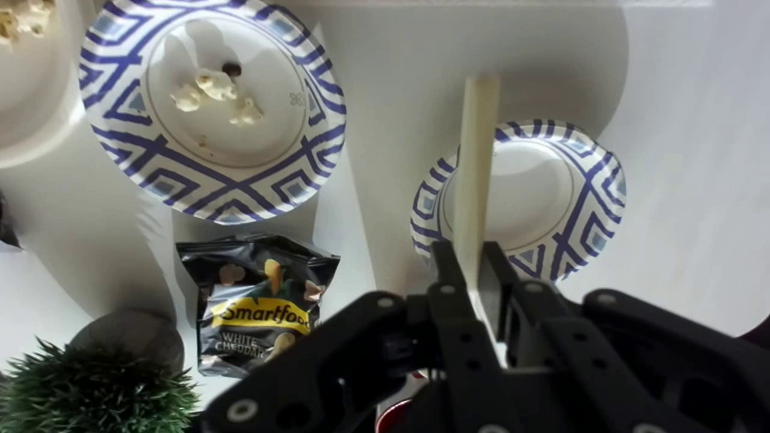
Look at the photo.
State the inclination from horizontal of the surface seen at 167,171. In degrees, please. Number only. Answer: 61
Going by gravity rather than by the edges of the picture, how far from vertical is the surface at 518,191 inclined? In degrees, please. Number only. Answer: 89
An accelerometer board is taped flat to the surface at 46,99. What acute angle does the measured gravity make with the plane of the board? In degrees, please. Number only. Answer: 51
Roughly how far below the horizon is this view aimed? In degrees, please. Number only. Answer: 56
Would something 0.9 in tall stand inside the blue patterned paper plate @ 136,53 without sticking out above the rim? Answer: yes
